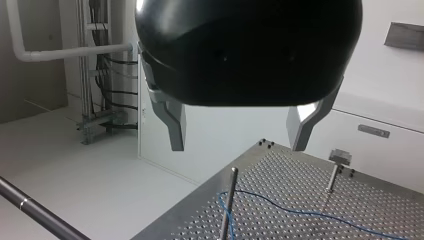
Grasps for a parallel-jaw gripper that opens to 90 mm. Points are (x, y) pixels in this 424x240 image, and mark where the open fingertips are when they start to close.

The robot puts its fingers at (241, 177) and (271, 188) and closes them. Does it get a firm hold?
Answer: No

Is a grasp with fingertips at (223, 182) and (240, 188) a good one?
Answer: Yes

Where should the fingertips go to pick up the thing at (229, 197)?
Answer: [[223, 182], [240, 188]]

